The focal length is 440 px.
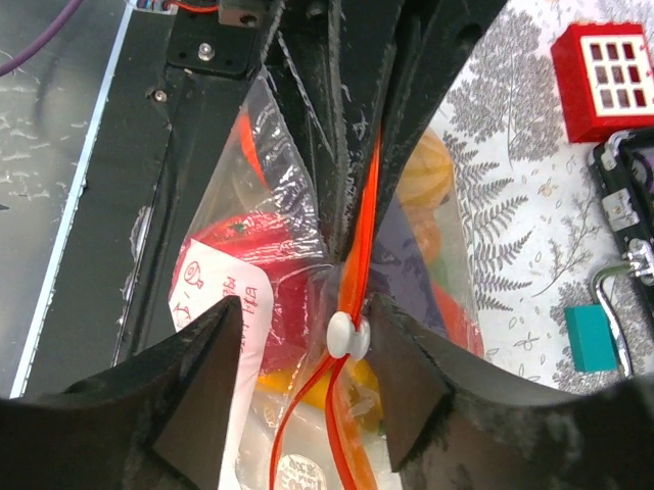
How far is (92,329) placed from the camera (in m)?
0.323

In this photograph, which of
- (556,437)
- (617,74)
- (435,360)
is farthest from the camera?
(617,74)

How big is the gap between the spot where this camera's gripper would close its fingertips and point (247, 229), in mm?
50

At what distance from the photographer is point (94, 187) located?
1.139 ft

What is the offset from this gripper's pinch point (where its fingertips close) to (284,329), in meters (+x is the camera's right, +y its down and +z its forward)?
(-0.009, 0.013, 0.022)

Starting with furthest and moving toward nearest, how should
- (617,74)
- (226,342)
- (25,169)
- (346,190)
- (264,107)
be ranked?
(617,74), (25,169), (264,107), (346,190), (226,342)

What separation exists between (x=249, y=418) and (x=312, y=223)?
82 millimetres

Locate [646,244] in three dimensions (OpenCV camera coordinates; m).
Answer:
(0.239, 0.000, 0.339)

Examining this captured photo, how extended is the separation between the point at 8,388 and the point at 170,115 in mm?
243

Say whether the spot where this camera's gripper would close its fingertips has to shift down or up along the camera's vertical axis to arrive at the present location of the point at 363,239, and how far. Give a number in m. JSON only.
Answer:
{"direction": "up", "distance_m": 0.022}

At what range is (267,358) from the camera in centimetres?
17.1

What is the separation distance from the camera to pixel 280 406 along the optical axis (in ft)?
0.570

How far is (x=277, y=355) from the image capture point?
0.562ft

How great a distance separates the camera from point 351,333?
0.474 ft

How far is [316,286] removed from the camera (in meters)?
0.169

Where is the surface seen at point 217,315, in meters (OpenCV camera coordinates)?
(-0.030, 0.019, 0.119)

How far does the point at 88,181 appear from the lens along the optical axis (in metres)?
0.348

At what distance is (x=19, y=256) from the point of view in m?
0.331

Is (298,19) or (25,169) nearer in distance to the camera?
(298,19)

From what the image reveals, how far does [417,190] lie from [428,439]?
139 millimetres

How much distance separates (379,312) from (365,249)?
24 millimetres

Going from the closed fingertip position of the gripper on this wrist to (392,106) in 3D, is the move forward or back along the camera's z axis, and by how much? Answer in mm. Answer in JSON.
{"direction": "back", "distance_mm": 20}

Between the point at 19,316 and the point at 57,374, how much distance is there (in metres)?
0.053

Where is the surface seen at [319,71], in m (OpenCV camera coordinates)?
(-0.003, -0.058, 0.148)

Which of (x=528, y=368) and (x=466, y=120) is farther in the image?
(x=466, y=120)

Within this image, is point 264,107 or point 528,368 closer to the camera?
point 264,107
